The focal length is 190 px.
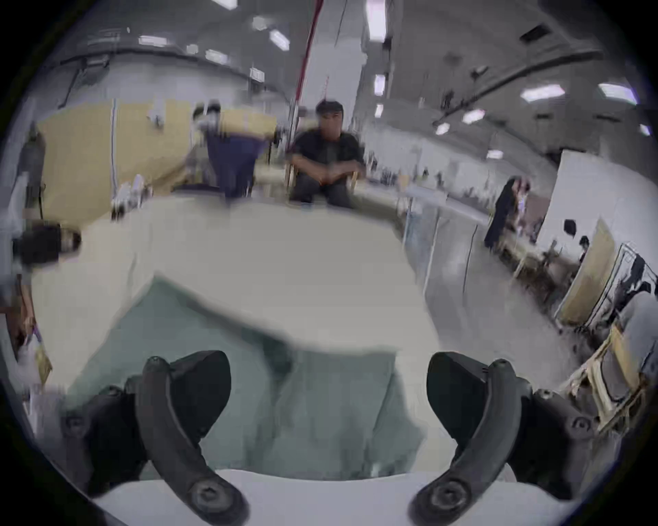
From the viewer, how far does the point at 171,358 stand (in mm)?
297

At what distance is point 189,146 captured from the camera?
1.579 metres

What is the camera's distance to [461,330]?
4.200 feet

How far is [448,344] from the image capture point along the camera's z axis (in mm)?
1144

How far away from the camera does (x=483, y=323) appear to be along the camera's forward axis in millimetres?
1381

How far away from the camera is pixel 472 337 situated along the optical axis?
47.83 inches

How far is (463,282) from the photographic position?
78.81 inches

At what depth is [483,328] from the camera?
1316 millimetres
